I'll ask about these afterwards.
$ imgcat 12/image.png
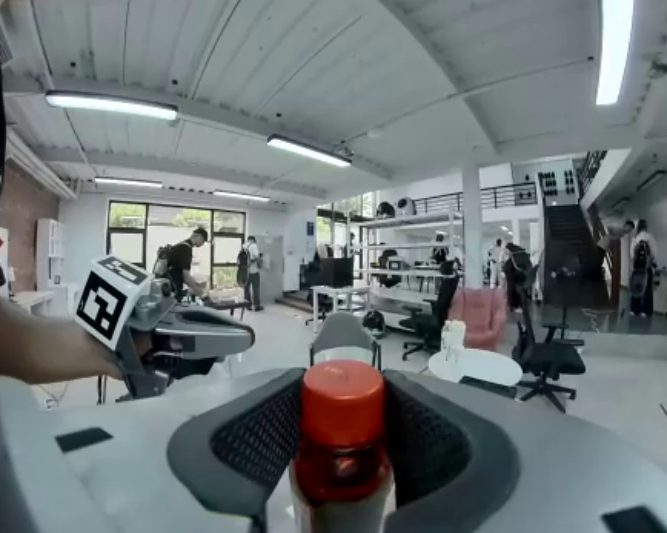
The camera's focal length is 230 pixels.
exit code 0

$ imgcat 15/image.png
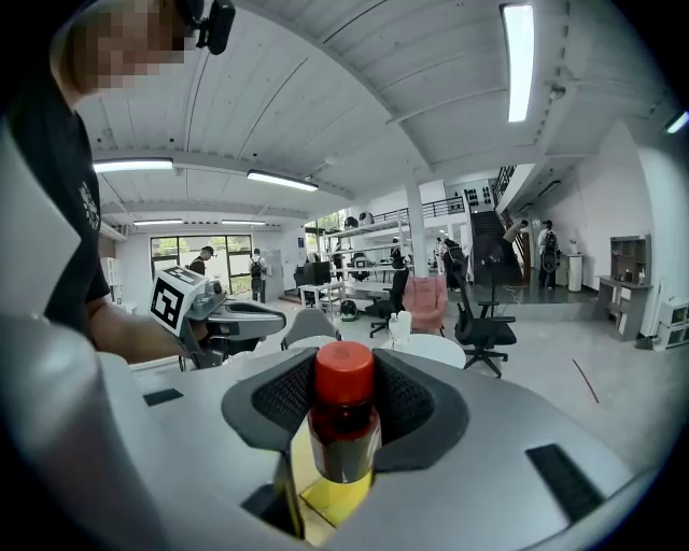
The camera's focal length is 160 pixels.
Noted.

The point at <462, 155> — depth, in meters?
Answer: Roughly 2.11 metres.
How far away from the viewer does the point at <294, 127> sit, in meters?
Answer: Roughly 1.55 metres.
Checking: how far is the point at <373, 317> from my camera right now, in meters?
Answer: Roughly 3.18 metres.
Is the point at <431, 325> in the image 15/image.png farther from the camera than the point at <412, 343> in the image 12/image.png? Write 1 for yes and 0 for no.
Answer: 0
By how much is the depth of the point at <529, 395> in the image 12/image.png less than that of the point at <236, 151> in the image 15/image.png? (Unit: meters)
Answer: 0.34 metres.
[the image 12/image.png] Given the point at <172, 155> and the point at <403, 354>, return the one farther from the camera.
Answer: The point at <172, 155>.
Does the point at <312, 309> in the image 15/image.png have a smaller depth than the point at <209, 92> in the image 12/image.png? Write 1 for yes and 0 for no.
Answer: 1
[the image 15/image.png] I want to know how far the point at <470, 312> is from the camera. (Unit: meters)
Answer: Roughly 1.26 metres.
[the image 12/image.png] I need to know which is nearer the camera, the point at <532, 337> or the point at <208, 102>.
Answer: The point at <532, 337>.
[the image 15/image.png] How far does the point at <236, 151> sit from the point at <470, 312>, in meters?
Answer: Roughly 3.40 metres.
